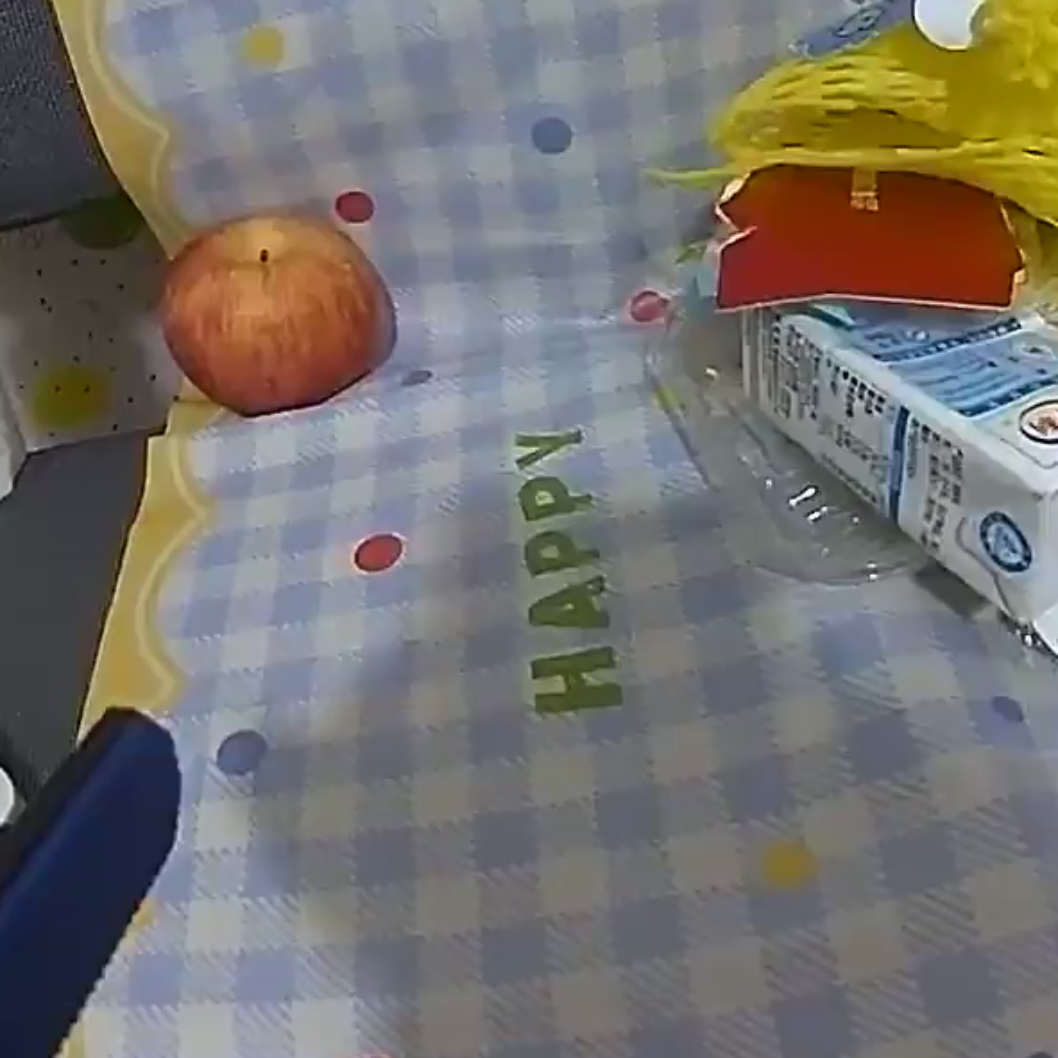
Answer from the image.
Prompt: Which side of the frame should the arm head for if it wants to avoid the apple: right or left?
Response: right

Prompt: Suppose the robot spins its wrist half a turn around the camera's viewing axis. Would the red card at (865, 247) then appear left or right of the apple?
Response: left

